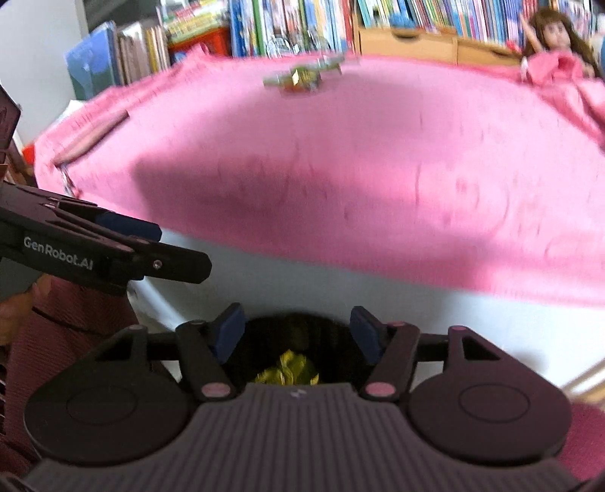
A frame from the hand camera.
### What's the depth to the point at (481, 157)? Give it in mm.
About 165mm.

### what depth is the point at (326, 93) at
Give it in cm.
It's 31.1cm away.

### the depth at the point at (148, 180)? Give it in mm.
The camera is 240mm from the point at (148, 180).

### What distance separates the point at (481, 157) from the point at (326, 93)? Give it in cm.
Roughly 21.3cm in a straight line.

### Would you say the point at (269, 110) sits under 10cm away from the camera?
nope

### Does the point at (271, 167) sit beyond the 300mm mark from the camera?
nope

